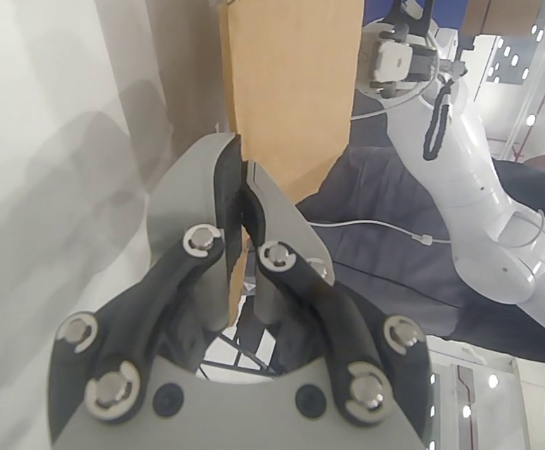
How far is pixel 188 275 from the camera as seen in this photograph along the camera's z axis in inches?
3.36

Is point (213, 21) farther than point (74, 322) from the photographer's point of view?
Yes

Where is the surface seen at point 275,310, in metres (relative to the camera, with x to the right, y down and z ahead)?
(0.001, 0.022, 0.093)

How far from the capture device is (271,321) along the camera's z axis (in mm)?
97

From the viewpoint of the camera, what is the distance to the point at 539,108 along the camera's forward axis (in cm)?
575.5

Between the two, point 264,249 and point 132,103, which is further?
point 132,103

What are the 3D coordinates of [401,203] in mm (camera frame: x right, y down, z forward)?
(297, -50, 807)

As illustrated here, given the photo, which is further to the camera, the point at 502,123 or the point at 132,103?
the point at 502,123

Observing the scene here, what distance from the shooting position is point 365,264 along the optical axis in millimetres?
770

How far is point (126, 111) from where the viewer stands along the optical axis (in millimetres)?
116

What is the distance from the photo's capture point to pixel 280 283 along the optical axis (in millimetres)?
87

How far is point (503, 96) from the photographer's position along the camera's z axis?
5720mm

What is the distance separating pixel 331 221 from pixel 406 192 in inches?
7.41

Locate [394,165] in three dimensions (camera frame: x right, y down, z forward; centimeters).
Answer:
(30.1, -14.7, 84.0)

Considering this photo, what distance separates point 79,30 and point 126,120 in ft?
0.120

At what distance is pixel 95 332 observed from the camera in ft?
0.241

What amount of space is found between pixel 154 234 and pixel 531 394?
6366mm

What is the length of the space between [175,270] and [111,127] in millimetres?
62

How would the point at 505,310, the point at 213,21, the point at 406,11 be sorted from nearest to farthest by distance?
the point at 213,21 < the point at 406,11 < the point at 505,310

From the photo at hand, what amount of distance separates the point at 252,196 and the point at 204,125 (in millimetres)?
82

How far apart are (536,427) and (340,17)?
20.211ft

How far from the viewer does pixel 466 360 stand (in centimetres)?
559.5

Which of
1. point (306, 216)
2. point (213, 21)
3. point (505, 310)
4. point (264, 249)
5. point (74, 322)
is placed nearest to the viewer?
point (74, 322)
